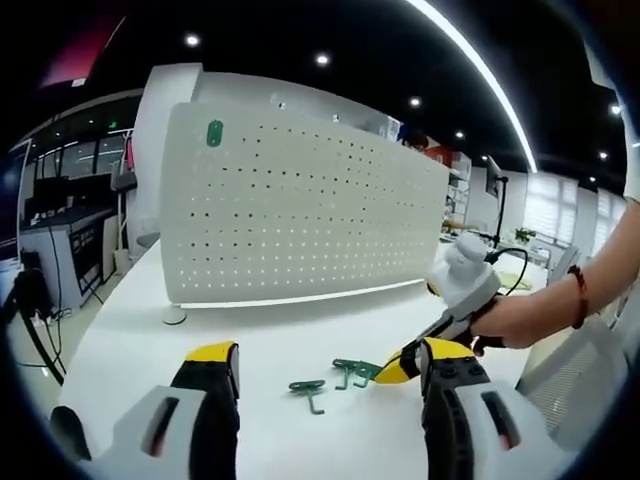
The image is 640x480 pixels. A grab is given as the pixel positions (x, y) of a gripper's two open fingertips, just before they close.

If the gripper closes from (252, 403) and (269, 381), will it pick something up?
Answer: No

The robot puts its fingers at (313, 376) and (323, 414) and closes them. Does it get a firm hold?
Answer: Yes

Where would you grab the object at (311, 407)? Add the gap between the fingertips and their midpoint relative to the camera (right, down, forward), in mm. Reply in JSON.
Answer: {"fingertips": [[299, 403], [311, 380]], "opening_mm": 42, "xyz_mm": [-25, 179, 213]}

